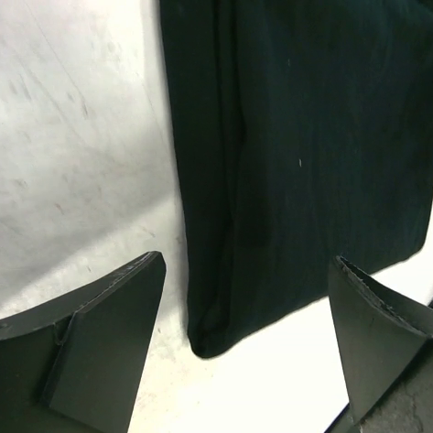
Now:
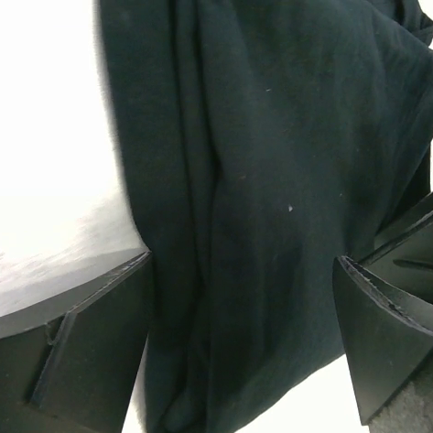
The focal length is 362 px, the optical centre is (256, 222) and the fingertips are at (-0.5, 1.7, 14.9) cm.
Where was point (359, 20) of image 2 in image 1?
out of view
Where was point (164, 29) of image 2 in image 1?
[209, 18]
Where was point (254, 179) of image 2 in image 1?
[269, 139]
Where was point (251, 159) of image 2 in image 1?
[269, 122]
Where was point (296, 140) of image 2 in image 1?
[311, 103]
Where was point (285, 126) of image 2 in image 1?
[301, 92]
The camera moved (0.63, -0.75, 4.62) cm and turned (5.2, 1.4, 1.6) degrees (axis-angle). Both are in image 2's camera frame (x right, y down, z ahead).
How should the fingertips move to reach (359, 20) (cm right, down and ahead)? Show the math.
In image 1: out of view, so can't triangulate
Estimated depth ≈ 19.3 cm
Right of the camera ≈ 5.6 cm
Down from the camera ≈ -10.9 cm
Offset = (right, down, depth) - fingertips = (5.6, -10.9, 19.3) - (-0.5, 1.7, 14.9) = (6.1, -12.6, 4.4) cm
Between the fingers? no
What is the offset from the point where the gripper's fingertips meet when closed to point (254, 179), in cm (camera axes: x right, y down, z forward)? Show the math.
In image 1: (269, 139)
Lens distortion: too large to triangulate
Estimated depth ≈ 15.6 cm
Right of the camera = (x - centre x) * depth / focal length = (254 - 256) * 15.6 / 362 = -0.1 cm
Down from the camera = (y - centre y) * depth / focal length = (179 - 222) * 15.6 / 362 = -1.9 cm
Offset = (right, down, depth) - fingertips = (-0.1, -1.9, 15.6) - (-0.5, 1.7, 14.9) = (0.4, -3.6, 0.7) cm
Between the fingers? no
